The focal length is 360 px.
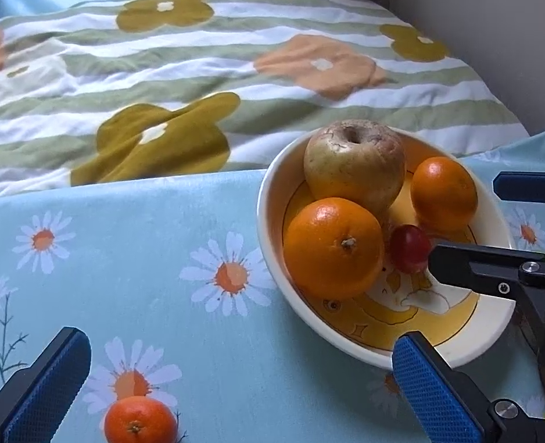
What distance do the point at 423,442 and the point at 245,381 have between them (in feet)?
0.394

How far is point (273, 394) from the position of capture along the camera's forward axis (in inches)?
7.47

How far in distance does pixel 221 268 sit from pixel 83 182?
0.375 m

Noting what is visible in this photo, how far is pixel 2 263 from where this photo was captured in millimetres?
209

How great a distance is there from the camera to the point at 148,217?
9.85 inches

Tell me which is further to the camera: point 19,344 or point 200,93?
point 200,93

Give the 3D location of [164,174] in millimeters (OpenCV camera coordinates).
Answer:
(-155, -69, 500)

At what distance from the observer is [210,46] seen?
73.1cm

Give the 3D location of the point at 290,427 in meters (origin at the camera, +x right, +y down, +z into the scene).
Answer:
(0.012, 0.116, 0.179)

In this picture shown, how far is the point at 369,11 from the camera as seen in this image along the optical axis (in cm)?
100.7

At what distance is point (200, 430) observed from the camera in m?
0.172

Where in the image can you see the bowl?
(367, 345)

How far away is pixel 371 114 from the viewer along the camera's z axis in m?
0.650

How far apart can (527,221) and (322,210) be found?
0.253m

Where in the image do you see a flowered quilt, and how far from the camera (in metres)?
(129, 65), 0.674 metres

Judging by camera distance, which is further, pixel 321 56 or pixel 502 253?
pixel 321 56

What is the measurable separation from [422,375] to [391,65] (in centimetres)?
84.2

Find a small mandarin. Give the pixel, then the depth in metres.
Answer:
(139, 429), 0.144 metres

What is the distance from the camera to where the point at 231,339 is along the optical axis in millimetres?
206

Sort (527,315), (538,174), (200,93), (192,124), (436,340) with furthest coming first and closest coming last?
(200,93) → (192,124) → (436,340) → (538,174) → (527,315)
